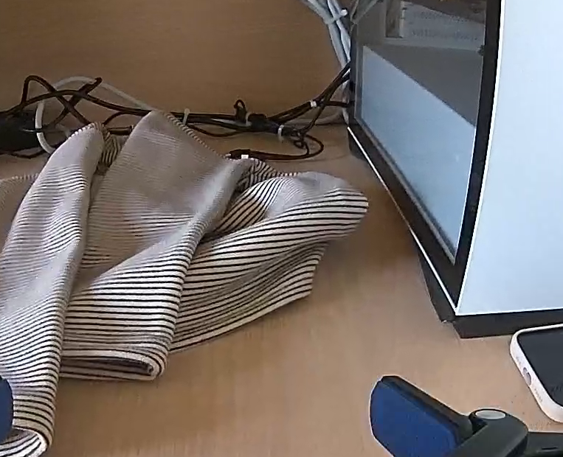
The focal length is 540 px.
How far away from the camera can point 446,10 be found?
32.4 cm

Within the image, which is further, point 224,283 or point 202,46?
point 202,46

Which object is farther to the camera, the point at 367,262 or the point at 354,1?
the point at 354,1

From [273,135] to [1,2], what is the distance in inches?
14.43

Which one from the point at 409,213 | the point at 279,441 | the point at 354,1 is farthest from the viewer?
the point at 354,1

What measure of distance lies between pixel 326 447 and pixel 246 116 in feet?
1.47

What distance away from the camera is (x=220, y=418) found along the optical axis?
283 mm

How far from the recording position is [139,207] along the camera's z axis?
0.44 m

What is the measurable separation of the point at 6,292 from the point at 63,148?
0.556ft

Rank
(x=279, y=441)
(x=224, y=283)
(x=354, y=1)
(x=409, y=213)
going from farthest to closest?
(x=354, y=1) → (x=409, y=213) → (x=224, y=283) → (x=279, y=441)

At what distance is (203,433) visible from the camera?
10.77 inches

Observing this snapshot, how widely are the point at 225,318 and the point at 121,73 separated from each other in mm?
399

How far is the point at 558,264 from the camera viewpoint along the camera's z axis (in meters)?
0.31

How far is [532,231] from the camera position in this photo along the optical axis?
296 millimetres

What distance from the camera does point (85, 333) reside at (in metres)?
0.31

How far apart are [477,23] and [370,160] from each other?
0.847ft

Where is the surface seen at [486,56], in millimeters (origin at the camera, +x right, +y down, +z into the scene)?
(108, -88, 265)

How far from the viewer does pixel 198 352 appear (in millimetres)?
327

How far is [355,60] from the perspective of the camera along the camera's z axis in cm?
57.7

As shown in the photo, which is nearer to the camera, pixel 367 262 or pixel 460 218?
pixel 460 218

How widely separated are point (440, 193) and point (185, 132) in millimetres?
279

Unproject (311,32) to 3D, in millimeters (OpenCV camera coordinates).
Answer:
(40, -227, 622)

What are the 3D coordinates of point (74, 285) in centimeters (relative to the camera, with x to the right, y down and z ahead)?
(-13.5, 3.7, 34.7)
